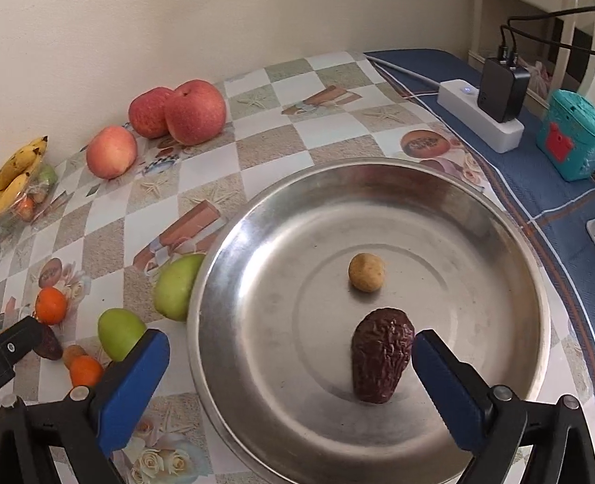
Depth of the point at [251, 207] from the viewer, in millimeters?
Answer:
It's 203 mm away.
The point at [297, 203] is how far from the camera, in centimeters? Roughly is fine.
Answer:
Depth: 22 cm.
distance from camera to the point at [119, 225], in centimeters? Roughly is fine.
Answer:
26 cm, roughly.
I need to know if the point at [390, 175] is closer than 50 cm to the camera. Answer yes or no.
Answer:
Yes.
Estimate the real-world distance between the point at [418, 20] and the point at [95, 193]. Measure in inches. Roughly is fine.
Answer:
Roughly 23 in in a straight line.
